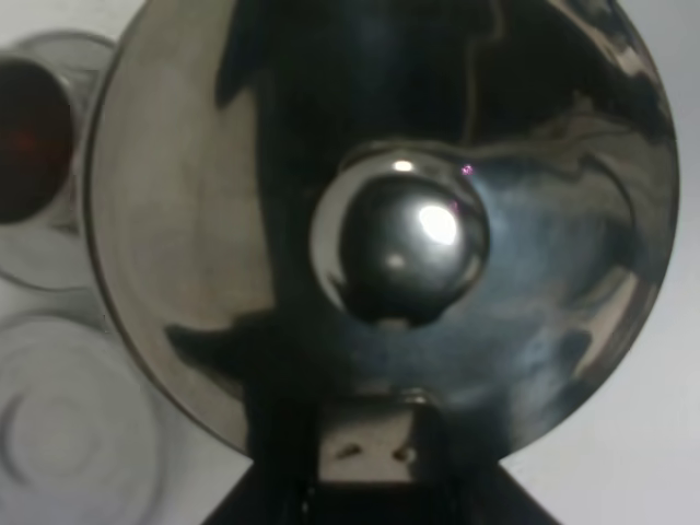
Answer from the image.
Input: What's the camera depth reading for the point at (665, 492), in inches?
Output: 7.7 inches
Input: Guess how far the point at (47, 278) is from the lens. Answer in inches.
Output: 9.8 inches
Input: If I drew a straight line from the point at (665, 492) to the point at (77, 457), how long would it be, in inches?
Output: 8.1 inches
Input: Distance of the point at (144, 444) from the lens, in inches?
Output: 9.7 inches
